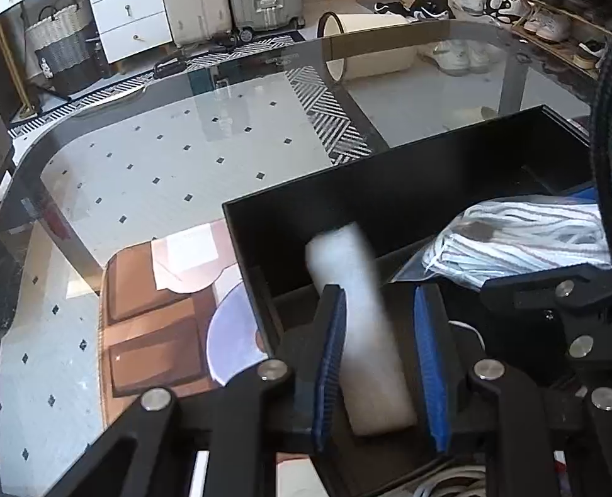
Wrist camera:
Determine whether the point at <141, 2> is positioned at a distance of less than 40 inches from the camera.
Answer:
no
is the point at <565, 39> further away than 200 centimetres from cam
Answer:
no
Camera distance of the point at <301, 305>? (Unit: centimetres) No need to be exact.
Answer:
19 centimetres
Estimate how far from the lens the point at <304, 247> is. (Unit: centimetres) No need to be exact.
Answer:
18 centimetres
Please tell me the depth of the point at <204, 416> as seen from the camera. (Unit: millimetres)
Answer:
78 millimetres
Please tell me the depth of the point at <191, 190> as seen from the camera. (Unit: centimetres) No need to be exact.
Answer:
29 centimetres
